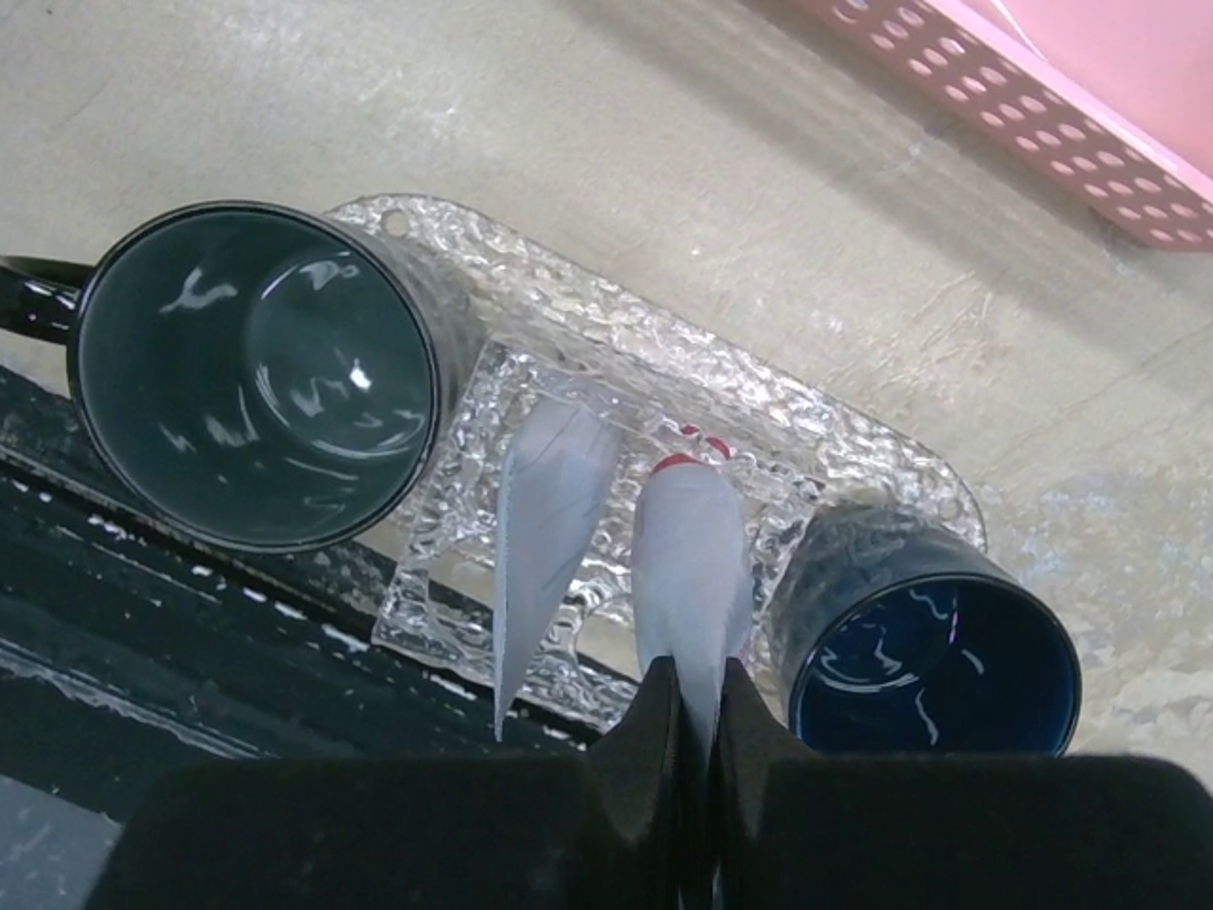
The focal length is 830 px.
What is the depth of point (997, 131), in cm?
27.9
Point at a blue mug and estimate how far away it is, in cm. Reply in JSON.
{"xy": [925, 658], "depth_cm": 32.3}
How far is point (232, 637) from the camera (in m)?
0.310
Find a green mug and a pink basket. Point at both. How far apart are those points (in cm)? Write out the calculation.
Green mug: pixel (266, 332), depth ≈ 27.3 cm
Pink basket: pixel (1204, 112), depth ≈ 29.7 cm
Difference across the image ≈ 33.9 cm
Depth difference = 29.7 - 27.3 = 2.4 cm
Total distance = √(difference across the image² + depth difference²) = √(33.9² + 2.4²) = 34.0 cm
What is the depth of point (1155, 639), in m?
0.347
